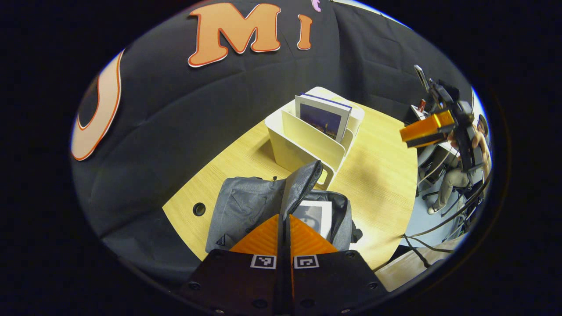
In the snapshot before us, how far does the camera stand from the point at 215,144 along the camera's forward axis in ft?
1.648

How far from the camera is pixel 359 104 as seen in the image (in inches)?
31.09

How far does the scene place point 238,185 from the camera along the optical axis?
425 mm

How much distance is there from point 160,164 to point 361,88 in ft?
5.137

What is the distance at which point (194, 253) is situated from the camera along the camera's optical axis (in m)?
0.300

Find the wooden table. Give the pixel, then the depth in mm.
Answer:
(382,175), 428 mm

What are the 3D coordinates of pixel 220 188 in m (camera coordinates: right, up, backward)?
(-0.209, -0.114, -0.452)

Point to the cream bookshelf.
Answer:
(303, 147)

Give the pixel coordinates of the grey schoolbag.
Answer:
[246,204]

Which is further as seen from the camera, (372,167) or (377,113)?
(377,113)

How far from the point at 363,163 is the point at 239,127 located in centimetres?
53.0

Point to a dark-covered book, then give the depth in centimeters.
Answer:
[323, 118], 36.7 centimeters

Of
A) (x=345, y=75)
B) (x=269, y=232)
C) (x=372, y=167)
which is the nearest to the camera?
(x=269, y=232)

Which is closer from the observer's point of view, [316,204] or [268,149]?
[316,204]

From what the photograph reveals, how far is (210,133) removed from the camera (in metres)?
0.446

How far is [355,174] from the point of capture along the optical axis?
443 millimetres

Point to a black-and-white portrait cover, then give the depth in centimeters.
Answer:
[314,215], 32.3 centimeters

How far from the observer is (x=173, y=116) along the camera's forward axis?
27.9 centimetres

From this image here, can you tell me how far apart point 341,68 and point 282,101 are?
0.846 m

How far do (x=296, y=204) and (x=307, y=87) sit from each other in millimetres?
859

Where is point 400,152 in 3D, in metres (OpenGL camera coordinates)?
(0.589, 0.043, -0.497)

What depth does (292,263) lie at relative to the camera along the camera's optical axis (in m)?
0.064
